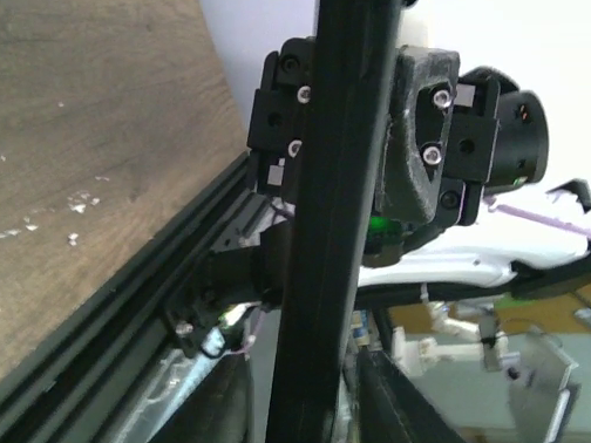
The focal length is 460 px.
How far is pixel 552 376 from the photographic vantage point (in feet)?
2.457

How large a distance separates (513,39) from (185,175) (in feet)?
1.605

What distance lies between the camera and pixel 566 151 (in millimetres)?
684

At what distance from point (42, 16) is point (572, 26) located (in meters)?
0.641

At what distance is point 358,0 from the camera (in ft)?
0.223

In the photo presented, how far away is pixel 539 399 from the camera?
77.7cm

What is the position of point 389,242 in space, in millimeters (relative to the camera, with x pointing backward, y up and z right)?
(-310, -14, 64)

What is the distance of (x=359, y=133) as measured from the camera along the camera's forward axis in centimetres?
7.4

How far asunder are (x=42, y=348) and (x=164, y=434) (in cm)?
31.2

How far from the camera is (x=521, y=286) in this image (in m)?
0.466

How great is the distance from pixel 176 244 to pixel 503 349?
0.708 m

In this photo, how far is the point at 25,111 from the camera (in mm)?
341

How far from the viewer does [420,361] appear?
4.719ft

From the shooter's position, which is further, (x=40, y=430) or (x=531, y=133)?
(x=40, y=430)

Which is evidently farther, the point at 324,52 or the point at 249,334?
the point at 249,334

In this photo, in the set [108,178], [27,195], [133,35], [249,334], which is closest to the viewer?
[27,195]

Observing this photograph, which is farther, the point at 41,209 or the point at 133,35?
the point at 133,35

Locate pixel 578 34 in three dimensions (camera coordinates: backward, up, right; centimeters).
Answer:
(-61.3, 25.7, 38.9)

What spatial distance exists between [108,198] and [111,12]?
0.199 metres

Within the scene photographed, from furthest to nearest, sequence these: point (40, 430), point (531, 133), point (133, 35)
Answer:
point (133, 35)
point (40, 430)
point (531, 133)

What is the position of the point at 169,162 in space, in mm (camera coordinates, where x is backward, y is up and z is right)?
(-509, 66, -140)

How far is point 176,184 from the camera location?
1.687 feet

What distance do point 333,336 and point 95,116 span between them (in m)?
0.394
